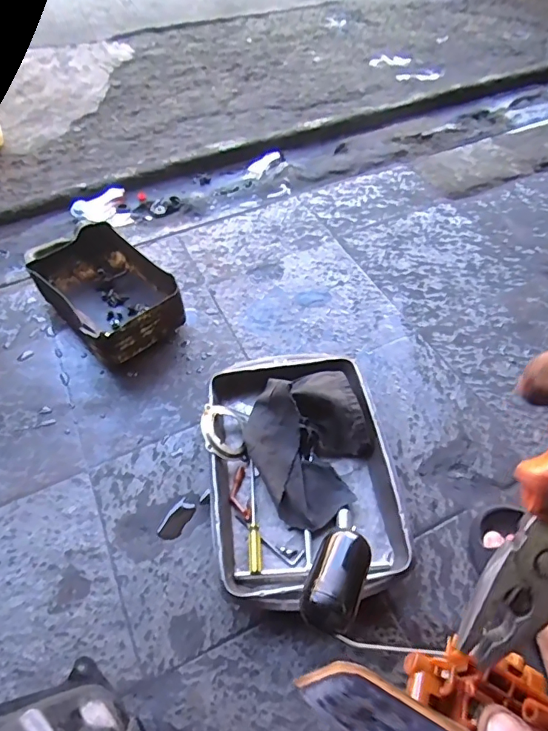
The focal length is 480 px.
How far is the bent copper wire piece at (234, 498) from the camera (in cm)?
67.4
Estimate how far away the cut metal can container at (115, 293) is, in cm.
88.9
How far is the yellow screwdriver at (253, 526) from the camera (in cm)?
64.7
